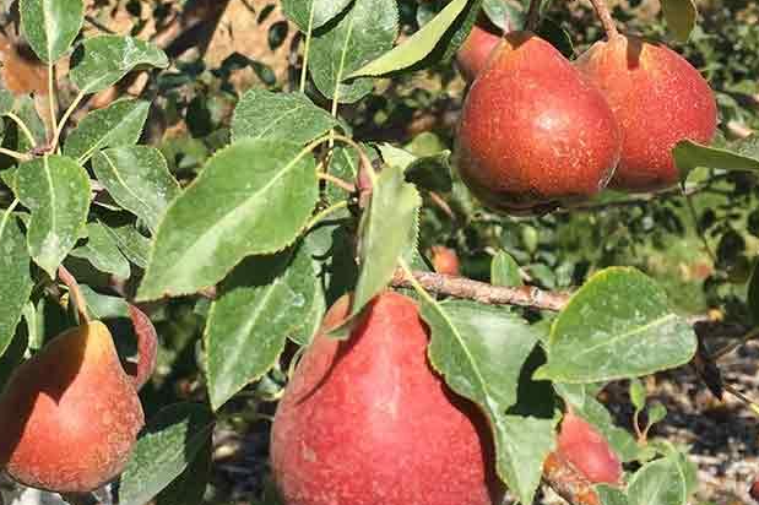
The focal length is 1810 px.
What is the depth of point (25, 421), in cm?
77.9
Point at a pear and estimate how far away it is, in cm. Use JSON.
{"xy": [68, 413], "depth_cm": 77.8}
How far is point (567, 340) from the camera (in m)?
0.619
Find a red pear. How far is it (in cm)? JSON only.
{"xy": [535, 130], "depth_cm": 72.0}
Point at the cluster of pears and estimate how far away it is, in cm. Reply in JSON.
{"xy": [573, 120], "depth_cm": 72.1}
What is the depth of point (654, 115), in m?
0.763
